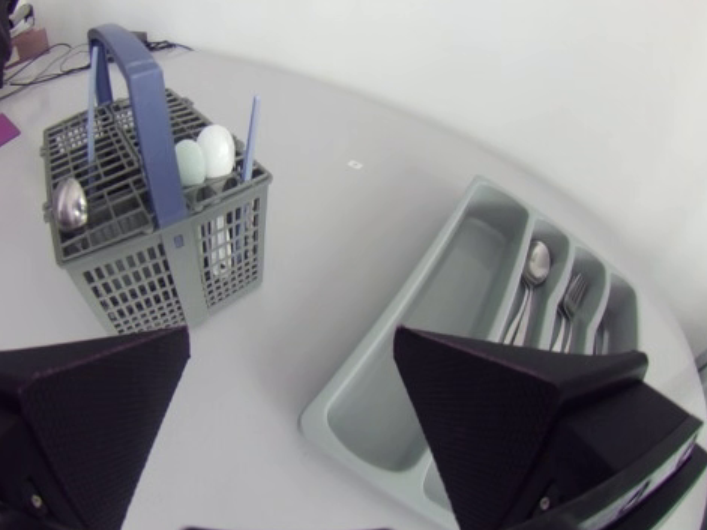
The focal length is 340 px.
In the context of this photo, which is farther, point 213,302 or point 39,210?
point 39,210

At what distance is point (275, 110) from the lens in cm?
54.5

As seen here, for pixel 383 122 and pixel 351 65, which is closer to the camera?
pixel 383 122

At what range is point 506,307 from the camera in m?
0.279

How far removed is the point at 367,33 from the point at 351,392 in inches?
25.61

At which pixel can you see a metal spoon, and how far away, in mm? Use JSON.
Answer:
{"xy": [69, 200], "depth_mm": 142}

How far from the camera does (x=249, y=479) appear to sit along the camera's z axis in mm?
194

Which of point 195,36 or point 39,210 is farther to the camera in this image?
point 195,36

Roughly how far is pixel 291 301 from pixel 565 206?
0.536 metres

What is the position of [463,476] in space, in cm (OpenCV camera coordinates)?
(2.8, 5.0, 6.8)

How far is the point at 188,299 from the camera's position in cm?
23.0

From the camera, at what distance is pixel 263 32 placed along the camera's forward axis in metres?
0.663

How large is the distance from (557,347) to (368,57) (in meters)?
0.619

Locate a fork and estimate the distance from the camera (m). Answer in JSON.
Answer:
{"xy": [572, 302], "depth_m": 0.359}

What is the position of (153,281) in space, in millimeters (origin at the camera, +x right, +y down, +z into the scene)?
(-132, 13, 200)

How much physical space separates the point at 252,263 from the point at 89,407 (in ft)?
0.765

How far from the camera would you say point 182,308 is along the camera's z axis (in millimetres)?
233

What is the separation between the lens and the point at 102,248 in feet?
0.499

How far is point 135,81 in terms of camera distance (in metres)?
0.116
